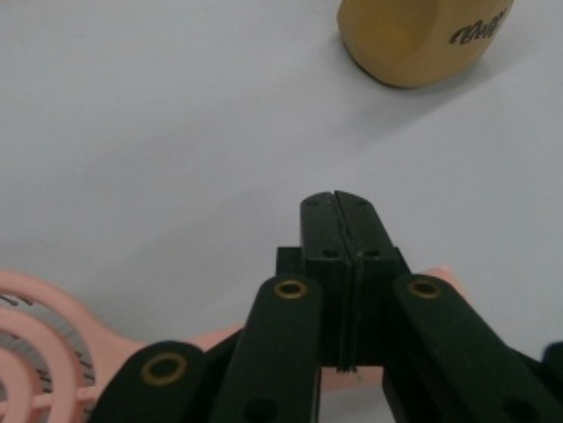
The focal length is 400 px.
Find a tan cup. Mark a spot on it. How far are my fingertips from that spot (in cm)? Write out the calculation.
Where the fingertips would meet: at (325, 229), depth ≈ 11.4 cm
Tan cup: at (417, 28), depth ≈ 17.5 cm
Ahead = object depth - fingertip depth = 17.5 - 11.4 = 6.1 cm
Right of the fingertips ≈ 4.7 cm
Down from the fingertips ≈ -8.5 cm
Total distance = √(ahead² + right² + down²) = √(6.1² + 4.7² + (-8.5)²) = 11.5 cm
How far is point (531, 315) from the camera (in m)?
0.148
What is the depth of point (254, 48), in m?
0.215
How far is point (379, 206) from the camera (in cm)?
16.9
